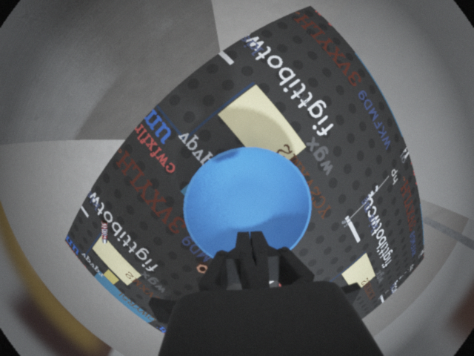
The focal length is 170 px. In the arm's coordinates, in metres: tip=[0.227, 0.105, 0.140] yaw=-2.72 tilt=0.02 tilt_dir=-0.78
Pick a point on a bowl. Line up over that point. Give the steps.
Bowl: at (246, 200)
Where the gripper would land: (244, 209)
Offset right in the picture ≈ 0.003 m
Offset up in the picture ≈ 0.012 m
Picture right, in the arm's axes = (cos(yaw), sin(yaw)) = (cos(-2.72), sin(-2.72)) = (-0.912, -0.409)
Picture up, in the arm's axes = (-sin(yaw), cos(yaw)) = (0.409, -0.912)
Move = offset right × picture right + offset up × picture up = 0.003 × (-0.912, -0.409) + 0.012 × (0.409, -0.912) = (0.002, -0.012) m
New position = tip + move = (0.227, 0.105) + (0.002, -0.012) = (0.229, 0.093) m
Length of the move = √(0.002² + (-0.012)²) = 0.012 m
Lined up to begin with (within 0.02 m)? 0.012 < 0.02, so yes
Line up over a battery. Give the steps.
Battery: at (104, 231)
Where the gripper would land: (244, 209)
Offset right in the picture ≈ -0.233 m
Offset up in the picture ≈ -0.043 m
Picture right, in the arm's axes = (cos(yaw), sin(yaw)) = (cos(-2.72), sin(-2.72)) = (-0.912, -0.409)
Picture up, in the arm's axes = (-sin(yaw), cos(yaw)) = (0.409, -0.912)
Move = offset right × picture right + offset up × picture up = -0.233 × (-0.912, -0.409) + (-0.043) × (0.409, -0.912) = (0.195, 0.135) m
New position = tip + move = (0.227, 0.105) + (0.195, 0.135) = (0.422, 0.240) m
Length of the move = √(0.195² + 0.135²) = 0.237 m
Lined up to begin with (within 0.02 m)? 0.237 ≥ 0.02, so no
